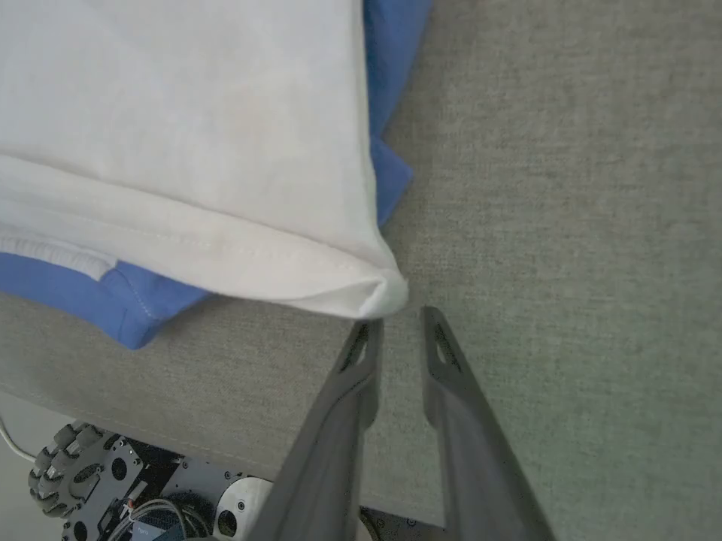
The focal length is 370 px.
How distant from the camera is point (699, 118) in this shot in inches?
3.01

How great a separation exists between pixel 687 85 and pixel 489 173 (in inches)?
1.95

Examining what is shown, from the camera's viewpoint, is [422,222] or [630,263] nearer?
[630,263]

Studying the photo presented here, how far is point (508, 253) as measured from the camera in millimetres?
96

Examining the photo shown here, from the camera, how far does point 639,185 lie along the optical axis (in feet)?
0.27

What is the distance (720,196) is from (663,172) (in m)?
0.01

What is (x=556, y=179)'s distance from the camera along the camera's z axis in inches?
3.58

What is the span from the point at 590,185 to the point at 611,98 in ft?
0.07

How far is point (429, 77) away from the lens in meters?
0.10

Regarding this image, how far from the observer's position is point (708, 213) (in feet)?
0.26

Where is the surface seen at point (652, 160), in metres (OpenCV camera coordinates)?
(0.070, -0.027, 0.082)

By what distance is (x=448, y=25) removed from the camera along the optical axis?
0.10 meters

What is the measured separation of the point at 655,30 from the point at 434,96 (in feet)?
0.19

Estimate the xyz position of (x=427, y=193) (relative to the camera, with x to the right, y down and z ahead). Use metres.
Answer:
(0.019, -0.022, 0.106)

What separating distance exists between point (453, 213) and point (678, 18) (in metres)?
0.07

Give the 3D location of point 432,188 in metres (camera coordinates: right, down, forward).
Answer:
(0.021, -0.023, 0.105)

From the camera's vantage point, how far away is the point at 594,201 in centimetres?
8.8

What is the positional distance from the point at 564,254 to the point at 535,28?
61 mm

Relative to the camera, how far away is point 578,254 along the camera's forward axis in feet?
0.29
